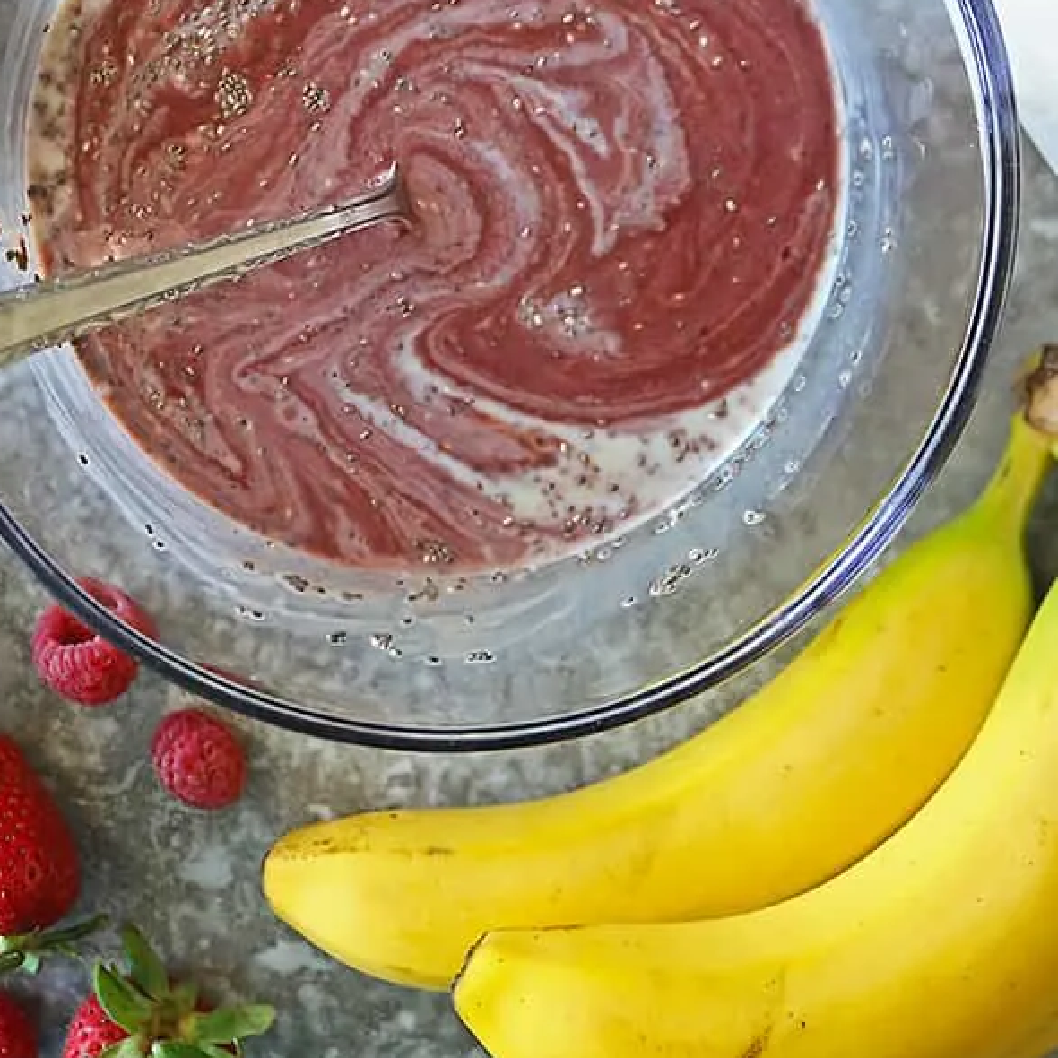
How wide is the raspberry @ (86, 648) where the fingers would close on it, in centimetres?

~2.1 cm

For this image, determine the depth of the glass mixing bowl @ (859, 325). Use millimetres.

~541 mm

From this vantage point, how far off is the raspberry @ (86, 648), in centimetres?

~56.1 cm

